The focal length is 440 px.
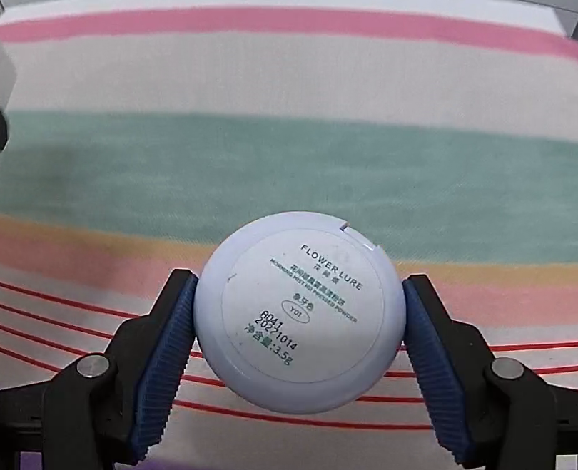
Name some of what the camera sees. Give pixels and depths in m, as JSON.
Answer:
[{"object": "round white powder compact", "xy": [294, 361], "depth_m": 0.105}, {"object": "striped cloth", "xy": [364, 162], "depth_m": 0.234}]

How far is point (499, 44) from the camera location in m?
0.274

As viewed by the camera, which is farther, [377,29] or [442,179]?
[377,29]

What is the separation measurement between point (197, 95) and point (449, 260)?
18.0cm

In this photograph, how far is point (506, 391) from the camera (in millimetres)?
70

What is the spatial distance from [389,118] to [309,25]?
103mm

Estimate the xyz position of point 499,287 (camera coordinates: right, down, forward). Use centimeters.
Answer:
(10.2, 2.8, 19.7)

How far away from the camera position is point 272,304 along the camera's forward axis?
11.1 centimetres

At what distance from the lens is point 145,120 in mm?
257

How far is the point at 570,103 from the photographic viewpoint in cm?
24.5

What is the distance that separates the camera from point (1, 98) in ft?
0.514

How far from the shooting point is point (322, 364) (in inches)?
4.13

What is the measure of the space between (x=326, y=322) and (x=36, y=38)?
36.0cm

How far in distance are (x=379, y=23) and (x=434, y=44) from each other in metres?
0.044

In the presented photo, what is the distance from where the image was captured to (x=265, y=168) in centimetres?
23.6

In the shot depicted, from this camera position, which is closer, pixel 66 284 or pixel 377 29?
pixel 66 284

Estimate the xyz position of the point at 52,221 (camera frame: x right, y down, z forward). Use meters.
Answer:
(-0.136, -0.004, 0.228)

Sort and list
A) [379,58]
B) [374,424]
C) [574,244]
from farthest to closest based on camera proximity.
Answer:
[379,58]
[574,244]
[374,424]
